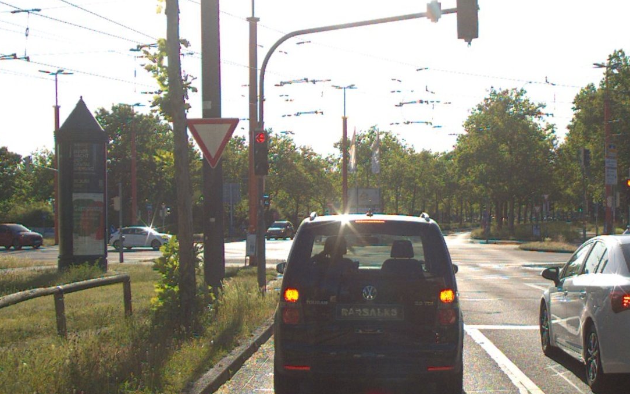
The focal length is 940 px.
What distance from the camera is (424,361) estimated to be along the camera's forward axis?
7.81 metres

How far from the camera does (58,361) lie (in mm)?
8020

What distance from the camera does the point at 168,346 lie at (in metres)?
9.63

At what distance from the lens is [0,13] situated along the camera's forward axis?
75.0ft

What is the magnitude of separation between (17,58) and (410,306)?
16486 millimetres

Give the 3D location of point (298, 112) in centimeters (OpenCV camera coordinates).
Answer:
(-58, -282, 3325)

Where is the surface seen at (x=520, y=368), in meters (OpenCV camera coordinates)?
(2.27, 1.80, 10.19)

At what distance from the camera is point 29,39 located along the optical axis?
22367 millimetres

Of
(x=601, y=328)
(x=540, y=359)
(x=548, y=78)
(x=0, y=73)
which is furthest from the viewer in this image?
(x=548, y=78)

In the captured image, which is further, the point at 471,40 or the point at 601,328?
the point at 471,40

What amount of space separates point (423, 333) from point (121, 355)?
316 centimetres

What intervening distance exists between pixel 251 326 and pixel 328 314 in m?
5.05

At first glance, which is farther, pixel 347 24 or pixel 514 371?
pixel 347 24

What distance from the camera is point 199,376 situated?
29.0 ft

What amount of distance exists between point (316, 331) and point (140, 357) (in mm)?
2051

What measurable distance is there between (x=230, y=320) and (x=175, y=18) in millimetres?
3950

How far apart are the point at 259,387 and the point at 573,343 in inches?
140

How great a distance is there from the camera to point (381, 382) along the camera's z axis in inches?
358

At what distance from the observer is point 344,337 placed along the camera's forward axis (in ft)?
26.1

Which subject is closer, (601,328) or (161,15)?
(601,328)

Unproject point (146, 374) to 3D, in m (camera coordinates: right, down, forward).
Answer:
(-1.49, 1.50, 8.41)

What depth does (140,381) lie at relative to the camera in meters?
8.13

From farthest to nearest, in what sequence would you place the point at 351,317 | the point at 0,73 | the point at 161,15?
the point at 0,73 > the point at 161,15 > the point at 351,317
